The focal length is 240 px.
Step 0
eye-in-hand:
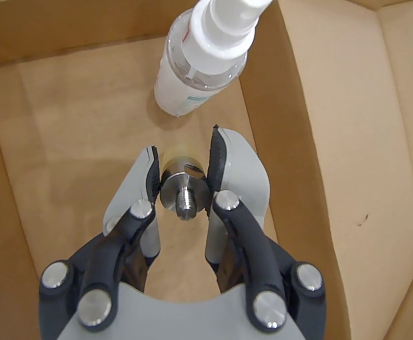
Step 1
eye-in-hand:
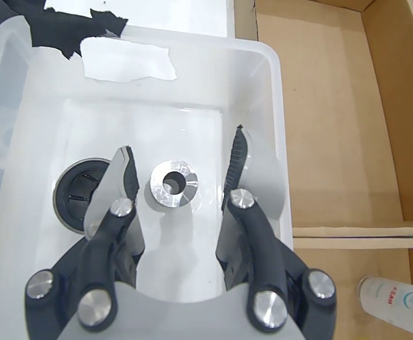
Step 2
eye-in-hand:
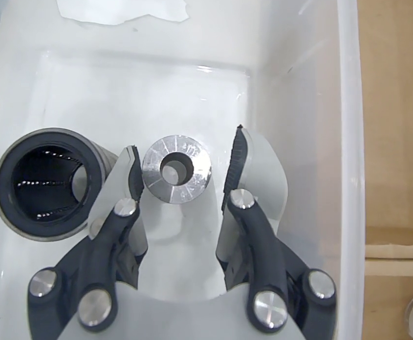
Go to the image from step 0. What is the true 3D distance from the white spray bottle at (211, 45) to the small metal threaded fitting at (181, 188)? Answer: 6.1 cm.
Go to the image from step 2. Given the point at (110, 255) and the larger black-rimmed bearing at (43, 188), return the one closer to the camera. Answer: The point at (110, 255).
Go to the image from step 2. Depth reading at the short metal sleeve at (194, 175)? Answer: 12.9 cm.
